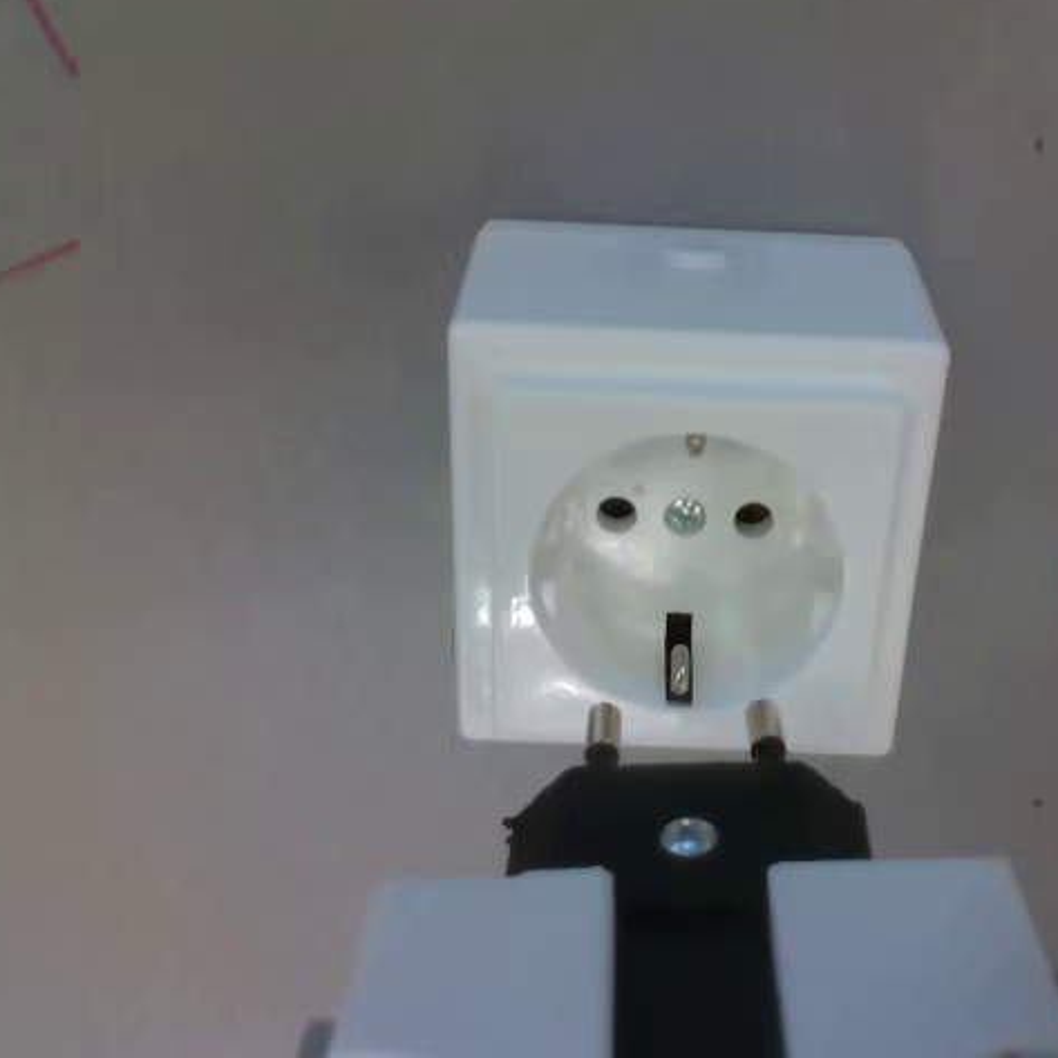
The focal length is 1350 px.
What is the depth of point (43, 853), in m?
0.252
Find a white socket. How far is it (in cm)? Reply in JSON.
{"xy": [694, 414], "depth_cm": 15.8}
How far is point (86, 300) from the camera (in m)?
0.205
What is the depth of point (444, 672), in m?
0.234
